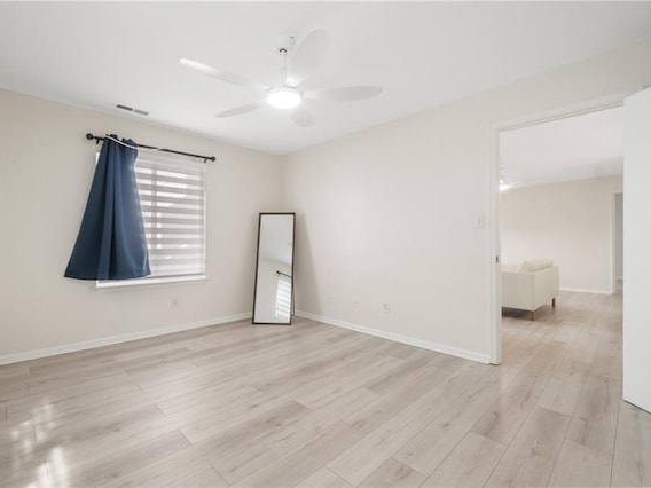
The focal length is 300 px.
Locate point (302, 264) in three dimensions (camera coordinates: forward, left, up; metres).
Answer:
(4.72, 0.38, -0.31)

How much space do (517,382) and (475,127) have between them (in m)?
2.29

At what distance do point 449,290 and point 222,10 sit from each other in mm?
2997

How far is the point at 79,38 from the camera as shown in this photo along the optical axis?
2.04 m

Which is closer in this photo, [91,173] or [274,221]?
[91,173]

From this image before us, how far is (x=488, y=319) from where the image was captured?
2.89m

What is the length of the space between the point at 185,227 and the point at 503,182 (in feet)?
22.8

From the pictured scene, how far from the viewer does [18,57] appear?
2243 millimetres

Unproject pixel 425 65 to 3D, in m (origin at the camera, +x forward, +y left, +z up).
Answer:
(2.47, -0.80, 1.44)

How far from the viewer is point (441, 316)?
322cm

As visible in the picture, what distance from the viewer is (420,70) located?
253 cm

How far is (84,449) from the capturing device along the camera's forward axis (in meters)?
1.61

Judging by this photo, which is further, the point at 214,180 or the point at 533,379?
the point at 214,180

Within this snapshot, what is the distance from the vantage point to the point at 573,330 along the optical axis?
398 centimetres

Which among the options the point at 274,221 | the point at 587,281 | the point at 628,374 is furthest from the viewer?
the point at 587,281

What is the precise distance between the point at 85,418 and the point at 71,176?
2.42 metres

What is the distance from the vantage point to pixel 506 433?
1827 millimetres

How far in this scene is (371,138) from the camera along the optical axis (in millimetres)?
3816

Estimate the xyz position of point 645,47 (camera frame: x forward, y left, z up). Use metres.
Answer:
(2.21, -2.25, 1.38)

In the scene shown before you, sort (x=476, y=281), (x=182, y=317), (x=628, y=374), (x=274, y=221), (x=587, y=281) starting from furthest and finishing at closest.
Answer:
(x=587, y=281)
(x=274, y=221)
(x=182, y=317)
(x=476, y=281)
(x=628, y=374)

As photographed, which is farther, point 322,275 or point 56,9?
point 322,275

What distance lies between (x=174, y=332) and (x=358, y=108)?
3.47 meters

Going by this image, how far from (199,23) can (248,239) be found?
9.88 feet
